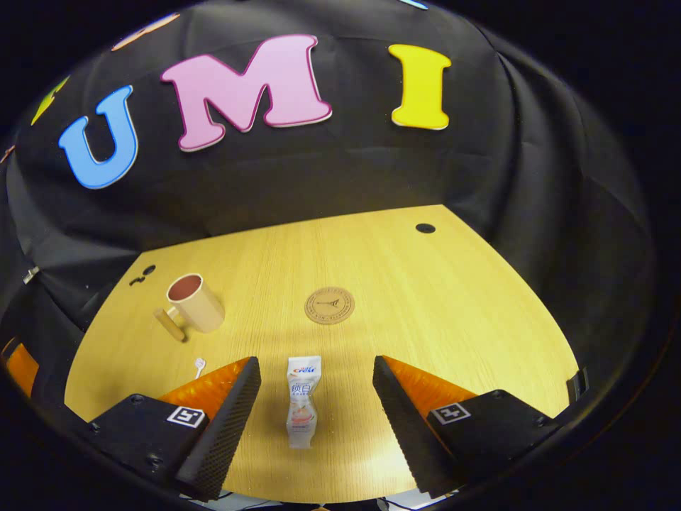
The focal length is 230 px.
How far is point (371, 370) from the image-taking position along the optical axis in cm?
30.1

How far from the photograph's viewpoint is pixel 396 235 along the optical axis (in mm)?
588

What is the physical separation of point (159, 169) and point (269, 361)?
579mm

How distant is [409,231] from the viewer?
0.596 meters

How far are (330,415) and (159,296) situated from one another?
1.709 feet

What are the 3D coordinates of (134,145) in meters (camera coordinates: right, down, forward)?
(-0.493, -0.326, 0.317)

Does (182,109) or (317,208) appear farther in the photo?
(317,208)

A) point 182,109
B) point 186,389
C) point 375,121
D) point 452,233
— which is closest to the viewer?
point 186,389

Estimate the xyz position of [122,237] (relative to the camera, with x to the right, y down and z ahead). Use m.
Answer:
(-0.748, -0.082, 0.512)

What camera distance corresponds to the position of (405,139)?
1.660 ft

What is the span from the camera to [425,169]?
58.1cm

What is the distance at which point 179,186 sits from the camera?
18.36 inches

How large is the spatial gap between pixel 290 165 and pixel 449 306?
0.503 metres

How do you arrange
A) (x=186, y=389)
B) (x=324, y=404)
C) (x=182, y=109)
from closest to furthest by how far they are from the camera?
(x=186, y=389) → (x=324, y=404) → (x=182, y=109)

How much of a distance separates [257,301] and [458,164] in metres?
0.687

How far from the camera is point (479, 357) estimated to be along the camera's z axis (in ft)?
0.937

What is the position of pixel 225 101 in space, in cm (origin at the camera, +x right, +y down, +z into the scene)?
(-23.0, -38.7, 33.5)

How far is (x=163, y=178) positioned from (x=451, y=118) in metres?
0.795

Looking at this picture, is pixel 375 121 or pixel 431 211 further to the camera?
pixel 431 211

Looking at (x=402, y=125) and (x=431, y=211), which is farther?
(x=431, y=211)

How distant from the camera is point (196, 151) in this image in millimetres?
408

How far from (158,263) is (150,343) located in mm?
362

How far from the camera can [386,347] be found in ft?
1.092
